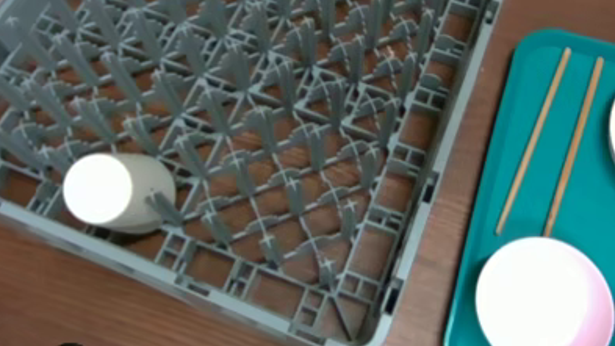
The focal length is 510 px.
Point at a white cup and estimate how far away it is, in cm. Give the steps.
Location: (116, 193)
Edges: (117, 232), (121, 153)
Size in the image = √((121 - 117)² + (232 - 153)²) = 79 px
Real size ≈ 6.5 cm
Distance = focal length · real size / size in the image = 510 · 6.5 / 79 = 42.0 cm
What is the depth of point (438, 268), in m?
0.498
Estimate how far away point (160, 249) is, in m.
0.488
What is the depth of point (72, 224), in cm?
49.9
